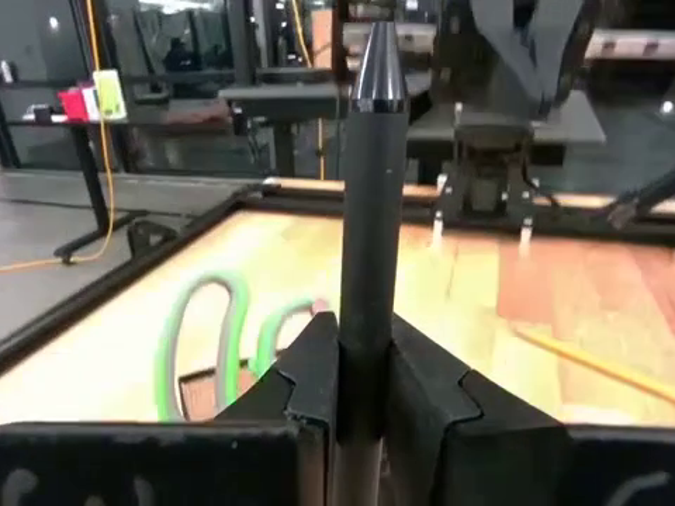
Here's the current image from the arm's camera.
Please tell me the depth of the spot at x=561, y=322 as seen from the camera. 42.5 centimetres
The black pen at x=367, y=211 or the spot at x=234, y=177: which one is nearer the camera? the black pen at x=367, y=211
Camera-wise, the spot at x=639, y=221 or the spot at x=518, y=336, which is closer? the spot at x=518, y=336
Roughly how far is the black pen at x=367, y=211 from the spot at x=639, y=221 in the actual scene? 62.6 centimetres
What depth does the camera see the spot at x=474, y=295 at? 47.3 centimetres
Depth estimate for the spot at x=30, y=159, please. 416.5 centimetres
